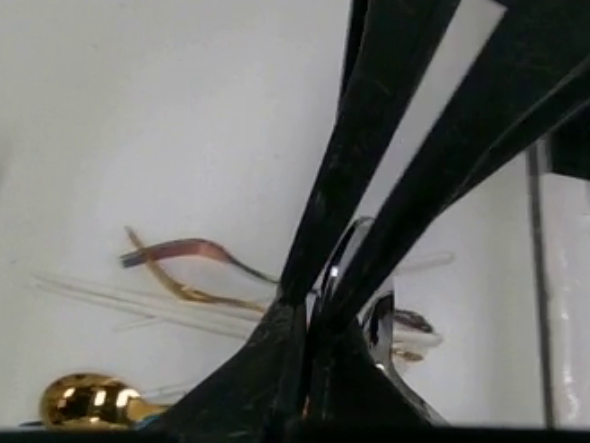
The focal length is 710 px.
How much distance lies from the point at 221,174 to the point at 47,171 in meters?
0.115

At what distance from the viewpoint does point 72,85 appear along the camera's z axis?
518 mm

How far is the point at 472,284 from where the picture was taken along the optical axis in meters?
0.488

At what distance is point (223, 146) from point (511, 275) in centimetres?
22.7

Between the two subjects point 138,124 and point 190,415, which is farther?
point 138,124

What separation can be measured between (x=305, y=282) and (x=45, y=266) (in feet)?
1.208

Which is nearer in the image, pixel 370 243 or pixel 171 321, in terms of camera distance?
pixel 370 243

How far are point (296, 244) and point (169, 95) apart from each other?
1.416ft

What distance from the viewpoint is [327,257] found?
0.114 metres

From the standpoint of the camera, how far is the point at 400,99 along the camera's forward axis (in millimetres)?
102

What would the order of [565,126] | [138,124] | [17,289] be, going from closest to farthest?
[17,289] → [138,124] → [565,126]

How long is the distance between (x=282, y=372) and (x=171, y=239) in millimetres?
377

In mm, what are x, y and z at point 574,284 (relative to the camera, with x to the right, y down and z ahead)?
(203, 45, 496)

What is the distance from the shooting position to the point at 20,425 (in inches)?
15.79

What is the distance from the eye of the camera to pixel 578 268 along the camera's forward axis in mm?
504

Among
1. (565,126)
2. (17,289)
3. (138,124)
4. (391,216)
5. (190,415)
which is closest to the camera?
(190,415)

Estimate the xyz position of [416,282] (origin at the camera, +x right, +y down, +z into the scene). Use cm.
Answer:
(8.5, 4.2, 48.2)

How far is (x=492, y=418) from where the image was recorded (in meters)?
0.439

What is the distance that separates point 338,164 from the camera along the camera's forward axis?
4.24 inches

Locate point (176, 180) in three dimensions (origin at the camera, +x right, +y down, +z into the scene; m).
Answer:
(-0.081, -0.028, 0.493)

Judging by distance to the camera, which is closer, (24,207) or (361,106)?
(361,106)

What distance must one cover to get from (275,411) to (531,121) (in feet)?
0.257

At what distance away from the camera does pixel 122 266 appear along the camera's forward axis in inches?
17.97
